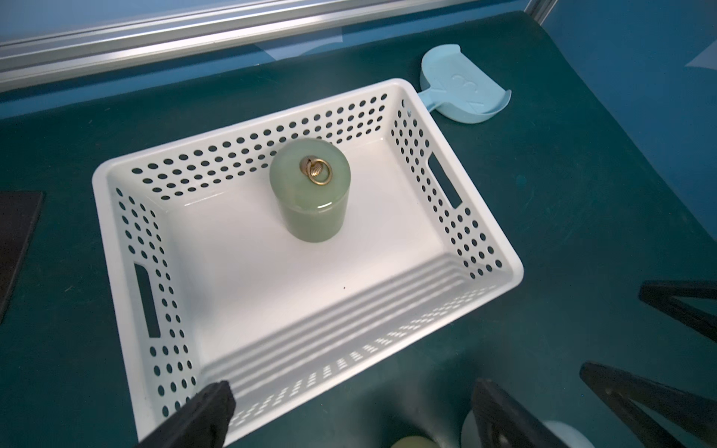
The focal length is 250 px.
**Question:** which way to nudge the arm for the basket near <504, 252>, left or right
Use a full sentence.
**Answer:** Relative to the gripper, the basket near <504, 252> is on the right.

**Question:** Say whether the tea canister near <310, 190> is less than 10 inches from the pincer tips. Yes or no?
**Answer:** Yes

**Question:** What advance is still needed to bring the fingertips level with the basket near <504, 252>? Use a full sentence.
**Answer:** The forward offset of the basket near <504, 252> from the gripper's fingertips along the approach axis is 0.151 metres.

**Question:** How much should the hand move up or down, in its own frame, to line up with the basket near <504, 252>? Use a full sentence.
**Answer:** The up/down move of the end effector in its own frame that lines it up with the basket near <504, 252> is 0.030 metres down.

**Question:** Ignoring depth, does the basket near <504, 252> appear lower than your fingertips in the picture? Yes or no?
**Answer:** No.

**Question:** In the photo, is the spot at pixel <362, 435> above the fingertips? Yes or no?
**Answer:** No.

